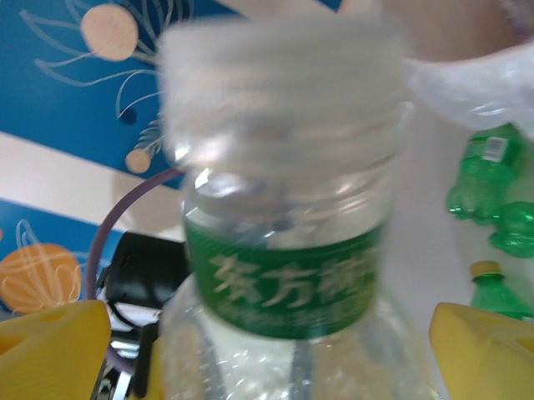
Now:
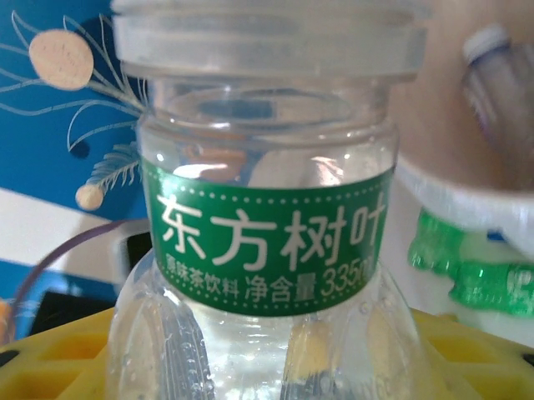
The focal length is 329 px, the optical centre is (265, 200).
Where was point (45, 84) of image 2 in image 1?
[96, 57]
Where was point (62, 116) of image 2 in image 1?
[112, 85]
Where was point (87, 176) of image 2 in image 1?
[135, 141]
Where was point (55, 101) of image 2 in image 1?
[105, 72]
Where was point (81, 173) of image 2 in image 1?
[129, 138]
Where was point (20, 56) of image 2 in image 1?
[75, 31]
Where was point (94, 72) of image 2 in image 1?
[139, 42]
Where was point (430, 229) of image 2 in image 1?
[471, 172]
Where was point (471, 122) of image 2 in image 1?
[508, 34]
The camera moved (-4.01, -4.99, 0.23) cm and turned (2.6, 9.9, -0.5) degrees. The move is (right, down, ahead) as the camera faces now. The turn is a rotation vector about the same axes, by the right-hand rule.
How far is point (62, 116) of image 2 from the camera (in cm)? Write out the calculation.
Match in image 1: (112, 85)
Lens distortion: small
Corrected for the turn = (112, 85) rotated by (-2.6, -9.9, 0.5) degrees = (40, 89)
Parallax in y = 89 - 116 = -27 px
Pixels from centre = 89 - 200 = -111 px
Depth = (focal length * move down - pixels from centre * move ahead) / parallax = (329 * (-4.99) - (-111) * 0.23) / (-27) = (-1641.71 - (-25.53)) / (-27) = -1616.18 / (-27) = 59.9 cm
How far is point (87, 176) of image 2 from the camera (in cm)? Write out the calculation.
Match in image 1: (135, 141)
Lens distortion: small
Corrected for the turn = (135, 141) rotated by (-2.6, -9.9, 0.5) degrees = (66, 150)
Parallax in y = 150 - 176 = -26 px
Pixels from centre = 150 - 200 = -50 px
Depth = (focal length * move down - pixels from centre * move ahead) / parallax = (329 * (-4.99) - (-50) * 0.23) / (-26) = (-1641.71 - (-11.5)) / (-26) = -1630.21 / (-26) = 62.7 cm
